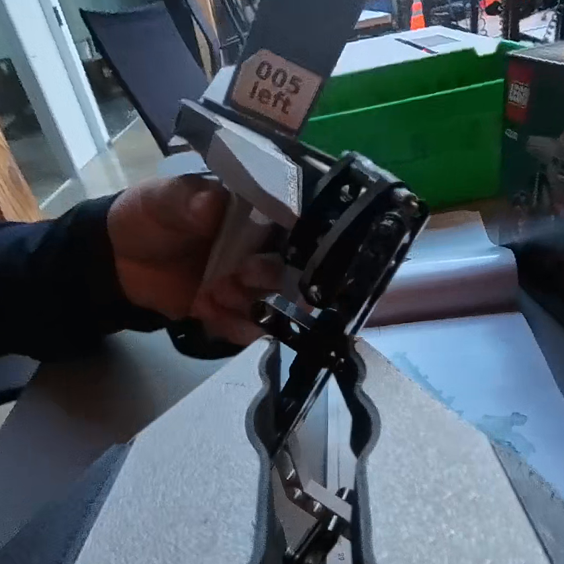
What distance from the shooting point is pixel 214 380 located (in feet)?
0.37

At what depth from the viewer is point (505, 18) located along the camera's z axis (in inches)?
181.13

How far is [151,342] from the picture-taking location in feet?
1.36

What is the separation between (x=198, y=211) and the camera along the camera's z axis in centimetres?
23.3

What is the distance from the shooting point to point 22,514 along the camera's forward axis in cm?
27.3

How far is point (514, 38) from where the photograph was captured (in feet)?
15.10

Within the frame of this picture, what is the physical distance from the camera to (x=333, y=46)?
0.968 feet

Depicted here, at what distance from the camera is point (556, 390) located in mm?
273

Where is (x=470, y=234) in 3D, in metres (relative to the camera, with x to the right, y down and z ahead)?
(0.162, -0.035, 0.466)

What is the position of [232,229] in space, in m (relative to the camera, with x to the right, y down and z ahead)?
(-0.018, -0.017, 0.212)

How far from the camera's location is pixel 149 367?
38.3 centimetres
